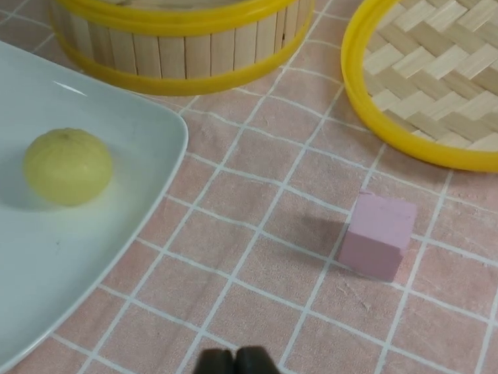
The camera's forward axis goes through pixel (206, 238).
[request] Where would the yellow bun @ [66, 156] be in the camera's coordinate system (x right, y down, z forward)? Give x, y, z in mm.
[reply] (-85, -49, 363)
